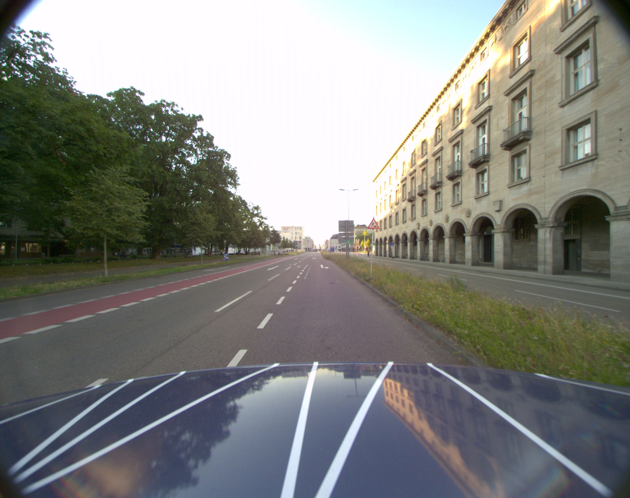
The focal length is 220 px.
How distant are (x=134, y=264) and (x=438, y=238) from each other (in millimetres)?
34026

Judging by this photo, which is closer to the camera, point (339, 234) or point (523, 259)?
point (523, 259)

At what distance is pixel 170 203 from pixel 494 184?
30.5m

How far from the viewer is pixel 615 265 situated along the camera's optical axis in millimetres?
10915

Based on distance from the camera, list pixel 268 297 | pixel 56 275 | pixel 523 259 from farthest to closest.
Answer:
pixel 523 259
pixel 56 275
pixel 268 297

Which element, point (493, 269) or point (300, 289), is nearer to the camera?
point (300, 289)

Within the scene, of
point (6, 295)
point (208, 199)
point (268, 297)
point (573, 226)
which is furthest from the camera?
point (208, 199)

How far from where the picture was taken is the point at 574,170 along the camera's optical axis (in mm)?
12671

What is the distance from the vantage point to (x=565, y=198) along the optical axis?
1310 cm

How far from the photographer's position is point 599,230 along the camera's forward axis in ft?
47.0

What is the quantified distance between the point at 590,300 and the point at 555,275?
801cm

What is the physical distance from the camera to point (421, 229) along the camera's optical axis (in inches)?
1251

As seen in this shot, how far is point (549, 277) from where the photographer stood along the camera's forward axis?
44.7ft

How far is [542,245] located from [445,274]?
20.1 feet

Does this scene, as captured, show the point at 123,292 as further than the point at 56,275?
No

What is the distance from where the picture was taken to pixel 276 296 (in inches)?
318

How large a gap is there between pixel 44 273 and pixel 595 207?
36.1 meters

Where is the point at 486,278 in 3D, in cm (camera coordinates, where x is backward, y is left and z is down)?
(-1398, -1075, 171)

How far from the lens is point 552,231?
14.0 m

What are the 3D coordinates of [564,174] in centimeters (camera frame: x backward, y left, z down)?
(-1319, -1479, -455)

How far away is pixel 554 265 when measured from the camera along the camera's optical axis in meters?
13.9

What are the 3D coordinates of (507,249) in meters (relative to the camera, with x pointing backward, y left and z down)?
(-17.48, -15.14, -0.19)

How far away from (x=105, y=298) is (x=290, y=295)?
7.16 metres
